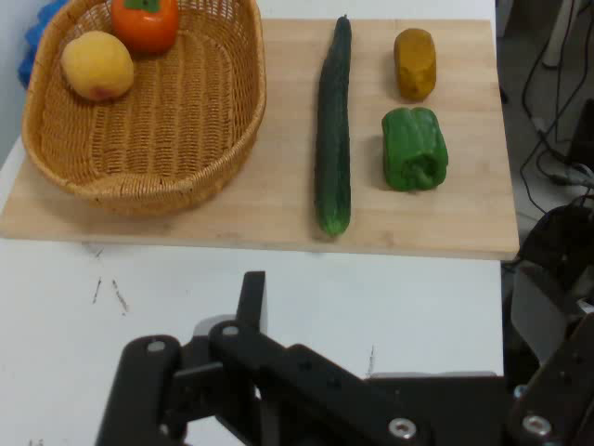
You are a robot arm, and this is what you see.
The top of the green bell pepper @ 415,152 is 2.8 inches above the work surface.
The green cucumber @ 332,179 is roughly 1.3 inches across.
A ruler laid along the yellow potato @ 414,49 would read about 3.4 inches.
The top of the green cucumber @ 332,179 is 2.1 inches above the work surface.
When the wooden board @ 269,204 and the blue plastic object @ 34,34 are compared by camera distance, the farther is the blue plastic object.
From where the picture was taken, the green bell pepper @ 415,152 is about 22.6 inches away.
